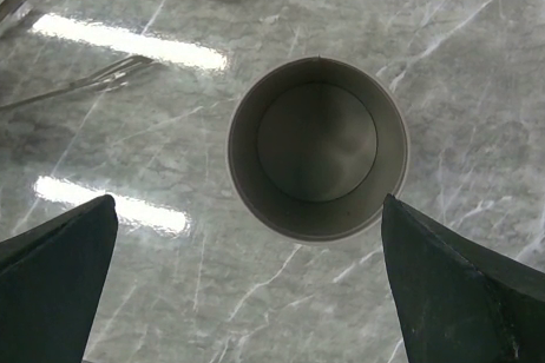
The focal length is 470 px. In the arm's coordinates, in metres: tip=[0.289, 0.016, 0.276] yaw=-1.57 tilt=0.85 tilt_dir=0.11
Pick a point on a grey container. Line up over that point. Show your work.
Grey container: at (317, 139)
Spot straight below the gripper: (296, 161)
Offset right in the image ~ 0.019 m
Offset up in the image ~ 0.019 m
Image right, in the arm's axes = (cos(yaw), sin(yaw)) = (cos(-1.57), sin(-1.57)) = (0.001, -1.000)
Image up, in the arm's axes = (-sin(yaw), cos(yaw)) = (1.000, 0.001)
Move = offset right * image right + offset up * image up = 0.019 * (0.001, -1.000) + 0.019 * (1.000, 0.001) = (0.019, -0.019) m
New position = tip + move = (0.289, 0.016) + (0.019, -0.019) = (0.308, -0.003) m
Length of the move = sqrt(0.019**2 + (-0.019)**2) = 0.027 m
Lined up to begin with (within 0.02 m)? 0.027 >= 0.02, so no
